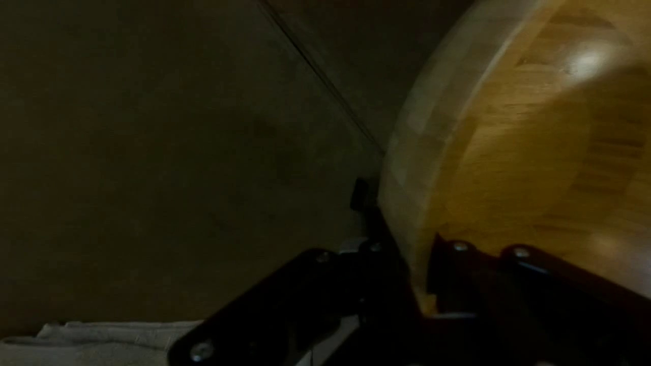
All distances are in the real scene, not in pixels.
Point (51, 162) lies at a distance from point (286, 56) of about 236 mm.
Point (51, 162) sits 334 mm from the camera.
Looking at point (286, 56) and point (388, 97), the one further back is point (388, 97).
Measured point to point, point (118, 239) and point (40, 252) are 66 mm apart.
The distance from the camera to point (181, 166) is 378 mm.
From where the picture was taken, point (118, 239) is about 383 mm away.
Point (401, 51) sits 407 mm from the camera.
